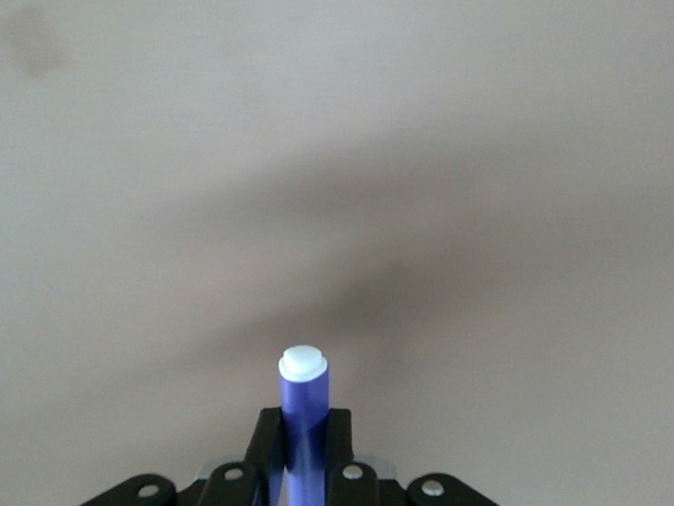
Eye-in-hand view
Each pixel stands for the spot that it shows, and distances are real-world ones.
the spot at pixel column 322, row 475 to the spot at pixel column 308, row 56 dist	0.193 m
shallower of the spot at pixel column 440, row 266 and the spot at pixel column 298, row 487	the spot at pixel column 298, row 487
shallower of the spot at pixel column 22, row 478 and the spot at pixel column 34, row 251	the spot at pixel column 34, row 251
the spot at pixel column 322, row 475 depth estimate	0.155 m
the spot at pixel column 34, row 251–the spot at pixel column 440, row 266 distance	0.233 m
